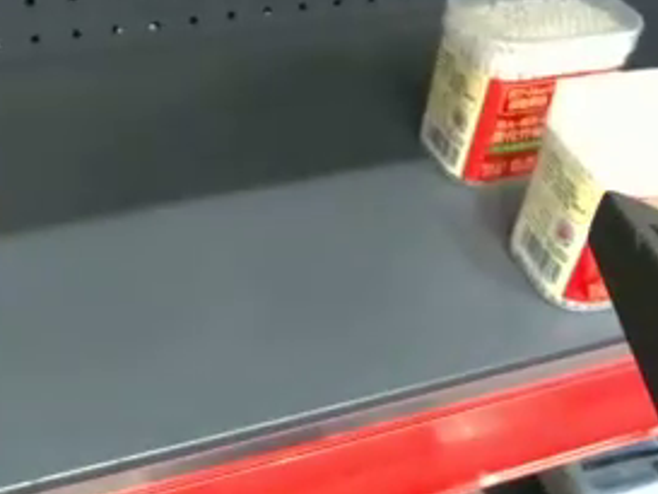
Where along the depth axis is the shelf at pixel <184, 336>, counting from the camera (meters)? Digits only. -> 0.312
From the camera, how far is the spot at <514, 398> (meters)? Digits only. -> 0.313
From this vantage point, how far off is the spot at <594, 25> (meters)? Digits only. -> 0.379
